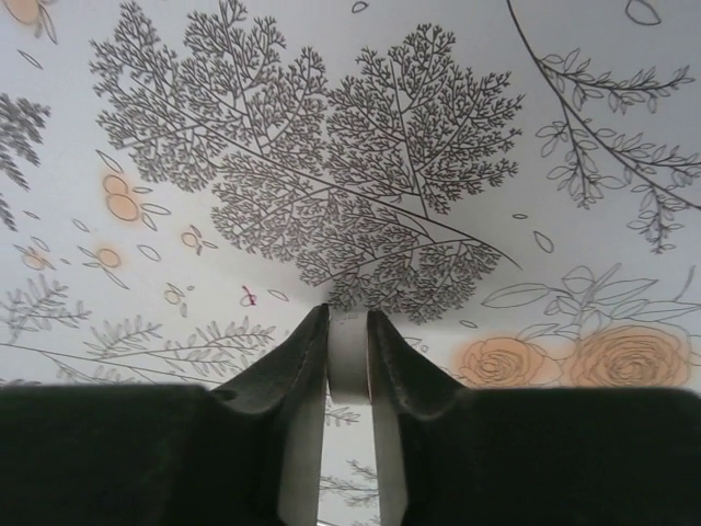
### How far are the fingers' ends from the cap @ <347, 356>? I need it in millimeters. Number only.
15

